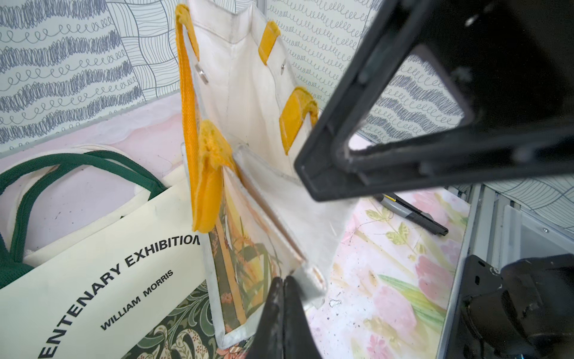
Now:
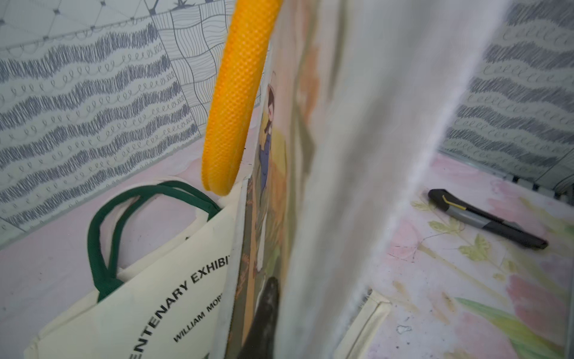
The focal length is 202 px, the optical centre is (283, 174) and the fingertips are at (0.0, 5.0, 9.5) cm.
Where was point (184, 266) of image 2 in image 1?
[117, 248]
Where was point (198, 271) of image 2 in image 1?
[135, 254]
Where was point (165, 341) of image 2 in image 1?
[89, 329]
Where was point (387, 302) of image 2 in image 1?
[323, 281]
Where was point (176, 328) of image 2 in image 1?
[104, 316]
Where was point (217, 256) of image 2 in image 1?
[158, 238]
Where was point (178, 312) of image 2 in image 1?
[107, 298]
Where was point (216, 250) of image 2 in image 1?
[158, 232]
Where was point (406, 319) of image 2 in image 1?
[338, 294]
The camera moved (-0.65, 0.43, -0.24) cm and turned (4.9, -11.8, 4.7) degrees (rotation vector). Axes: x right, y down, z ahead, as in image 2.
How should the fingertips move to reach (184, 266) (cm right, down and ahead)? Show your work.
In image 1: (117, 248)
Lens distortion: small
With the camera's turn undone = (117, 248) rotated by (-4.9, 11.8, -4.7) degrees = (179, 268)
Shift in x = 179 - 184 = -5 px, too small to triangulate
Depth ≈ 30.5 cm
Right of the camera ≈ -14.9 cm
Down from the camera ≈ 13.1 cm
Offset = (right, down, depth) - fingertips = (-14.9, 13.1, 30.5) - (0.0, 5.0, 9.5) = (-14.9, 8.1, 21.0) cm
Would the fingertips close on that exact spot? no
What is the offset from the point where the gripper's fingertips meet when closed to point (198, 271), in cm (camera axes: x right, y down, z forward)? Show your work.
In image 1: (135, 254)
Lens distortion: small
With the camera's turn undone = (135, 254) rotated by (-4.9, 11.8, -4.7) degrees = (194, 274)
Shift in x = 194 - 198 = -4 px, too small to triangulate
Depth ≈ 30.1 cm
Right of the camera ≈ -12.6 cm
Down from the camera ≈ 13.6 cm
Offset = (right, down, depth) - fingertips = (-12.6, 13.6, 30.1) - (0.0, 5.0, 9.5) = (-12.6, 8.6, 20.6) cm
Would the fingertips close on that exact spot? no
